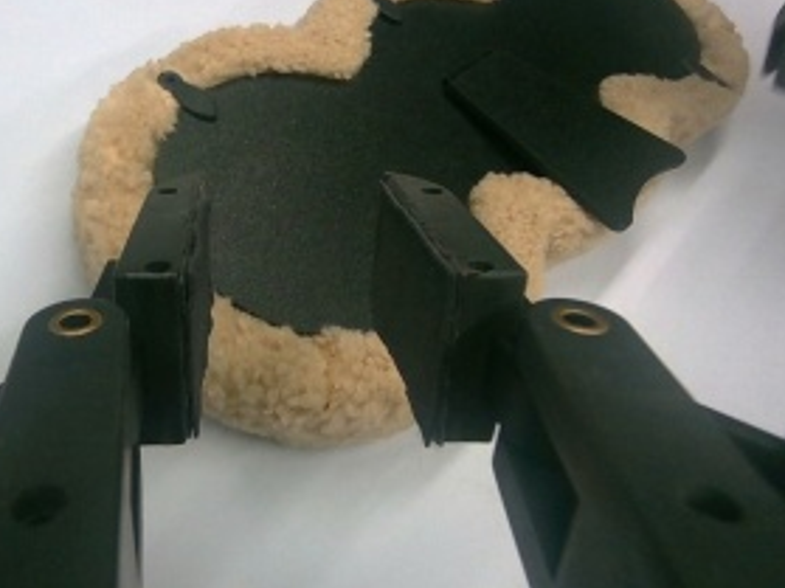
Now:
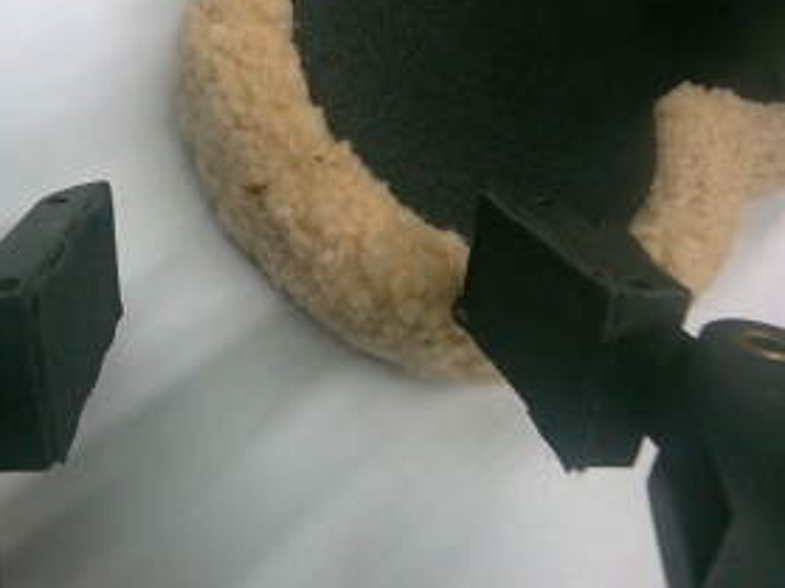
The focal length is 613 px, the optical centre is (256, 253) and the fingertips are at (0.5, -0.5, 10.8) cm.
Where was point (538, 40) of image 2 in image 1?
[363, 161]
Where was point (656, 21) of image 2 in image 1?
[463, 127]
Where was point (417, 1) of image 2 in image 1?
[257, 150]
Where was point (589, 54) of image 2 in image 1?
[407, 164]
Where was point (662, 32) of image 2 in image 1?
[469, 135]
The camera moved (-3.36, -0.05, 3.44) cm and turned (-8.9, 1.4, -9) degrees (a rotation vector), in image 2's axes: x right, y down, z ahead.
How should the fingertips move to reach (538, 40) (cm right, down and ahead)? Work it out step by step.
In image 1: (363, 161)
Lens distortion: small
Corrected for the turn = (363, 161) rotated by (8.9, -1.4, 9) degrees = (372, 79)
Disparity in x = 372 − 538 = -166 px
Pixels from centre = 372 − 256 = 116 px
Depth = (focal length × move right − pixels from centre × move ahead) / disparity = (613 × (-3.36) − 116 × 3.44) / (-166) = (-2059.68 − 399.04) / (-166) = -2458.72 / (-166) = 14.8 cm
Right of the camera = (x − centre x) × depth / focal length = (538 − 256) × 14.8 / 613 = 6.8 cm
Down from the camera = (y − centre y) × depth / focal length = (40 − 253) × 14.8 / 613 = -5.1 cm
Offset = (right, down, depth) − fingertips = (6.8, -5.1, 14.8) − (0.5, -0.5, 10.8) = (6.3, -4.6, 4.0) cm
Between the fingers? no
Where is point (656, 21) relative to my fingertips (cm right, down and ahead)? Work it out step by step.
In image 1: (463, 127)
Lens distortion: small
Corrected for the turn = (463, 127) rotated by (8.9, -1.4, 9) degrees = (480, 60)
Disparity in x = 480 − 656 = -176 px
Pixels from centre = 480 − 256 = 224 px
Depth = (focal length × move right − pixels from centre × move ahead) / disparity = (613 × (-3.36) − 224 × 3.44) / (-176) = (-2059.68 − 770.56) / (-176) = -2830.24 / (-176) = 16.1 cm
Right of the camera = (x − centre x) × depth / focal length = (656 − 256) × 16.1 / 613 = 10.5 cm
Down from the camera = (y − centre y) × depth / focal length = (21 − 253) × 16.1 / 613 = -6.1 cm
Offset = (right, down, depth) − fingertips = (10.5, -6.1, 16.1) − (0.5, -0.5, 10.8) = (10.0, -5.6, 5.3) cm
Between the fingers? no
